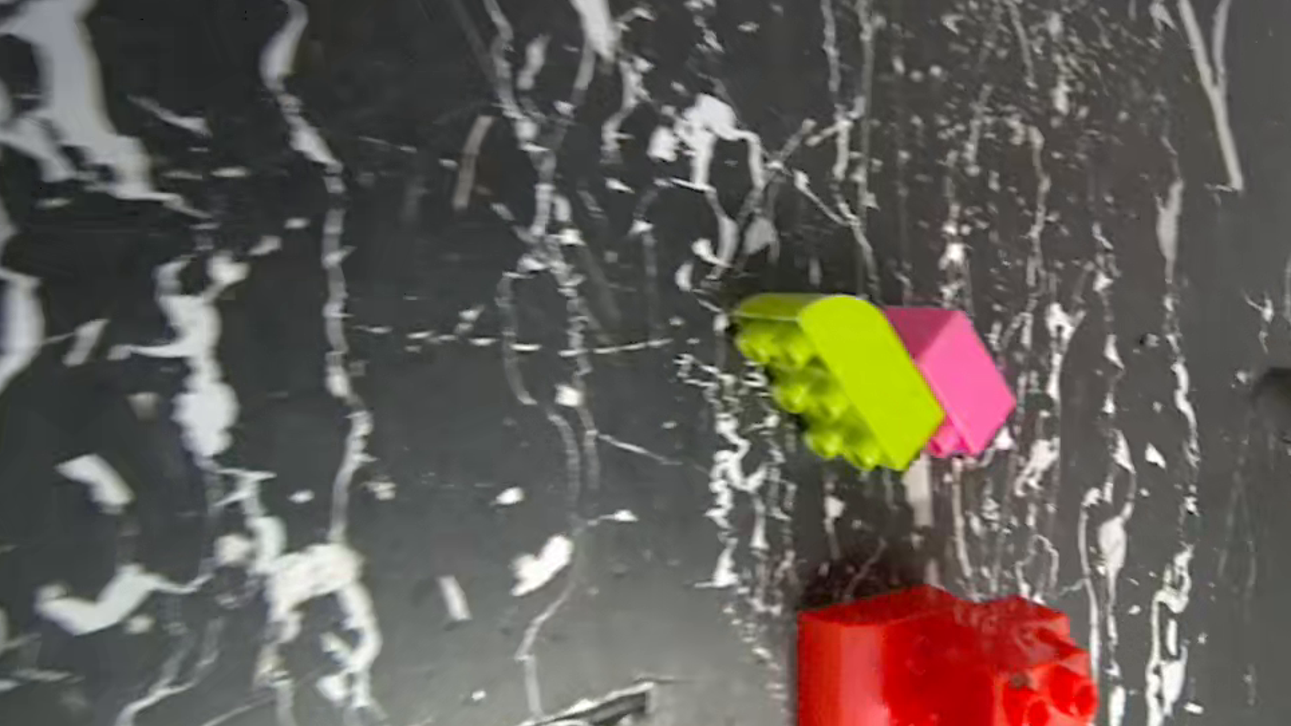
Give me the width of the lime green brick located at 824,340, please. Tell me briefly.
That'd be about 34 mm.
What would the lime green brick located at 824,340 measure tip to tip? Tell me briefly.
close to 49 mm
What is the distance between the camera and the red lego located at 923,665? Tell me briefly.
232 mm.
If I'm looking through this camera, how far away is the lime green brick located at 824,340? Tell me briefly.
Somewhere near 209 mm.
